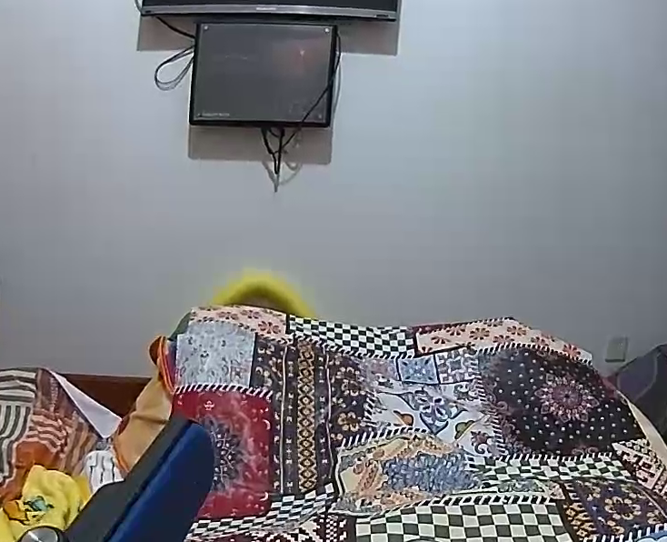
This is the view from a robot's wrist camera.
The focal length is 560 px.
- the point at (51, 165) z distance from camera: 1.5 metres
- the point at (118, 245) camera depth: 1.6 metres
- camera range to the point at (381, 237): 1.6 metres
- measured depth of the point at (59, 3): 1.4 metres
